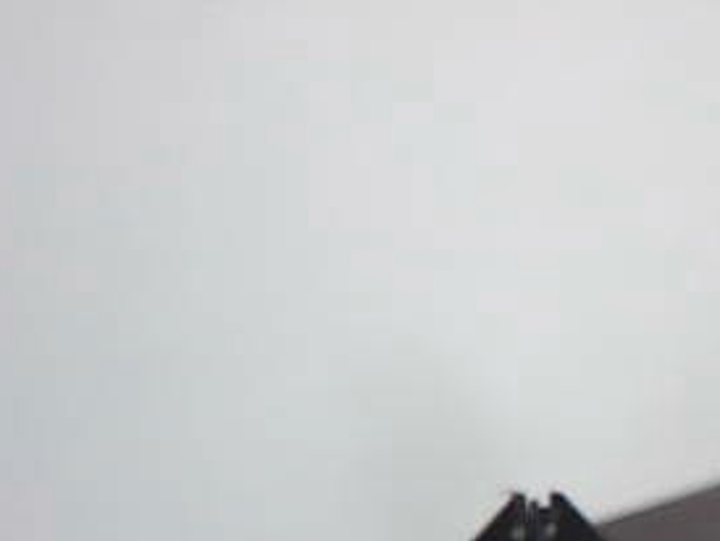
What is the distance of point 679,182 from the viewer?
2.795 ft

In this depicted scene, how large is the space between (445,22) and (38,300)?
33.0 centimetres

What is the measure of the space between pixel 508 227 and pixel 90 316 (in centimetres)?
29.3

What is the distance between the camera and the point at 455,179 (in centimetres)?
83.9

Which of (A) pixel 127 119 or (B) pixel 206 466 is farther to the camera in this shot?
(B) pixel 206 466

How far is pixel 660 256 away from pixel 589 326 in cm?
7.6

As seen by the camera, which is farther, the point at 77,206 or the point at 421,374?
the point at 421,374

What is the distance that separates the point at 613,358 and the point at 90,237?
1.262ft

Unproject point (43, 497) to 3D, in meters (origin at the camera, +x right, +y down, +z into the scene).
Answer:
(-0.220, 0.161, 0.885)

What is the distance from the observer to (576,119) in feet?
2.730

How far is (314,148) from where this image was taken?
825mm

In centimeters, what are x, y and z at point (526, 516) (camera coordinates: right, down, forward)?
(1.7, 2.6, 12.4)

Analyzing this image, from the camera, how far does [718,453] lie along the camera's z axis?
3.050ft

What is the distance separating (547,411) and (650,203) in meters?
0.178

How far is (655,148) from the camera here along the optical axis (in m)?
0.842

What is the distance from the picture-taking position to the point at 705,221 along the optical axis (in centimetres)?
86.4

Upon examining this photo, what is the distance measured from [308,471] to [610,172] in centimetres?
31.5

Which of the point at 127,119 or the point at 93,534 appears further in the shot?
the point at 93,534

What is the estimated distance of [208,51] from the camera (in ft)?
2.627

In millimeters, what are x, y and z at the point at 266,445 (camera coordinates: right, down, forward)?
(-67, 128, 890)

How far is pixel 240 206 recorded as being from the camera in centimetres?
83.3
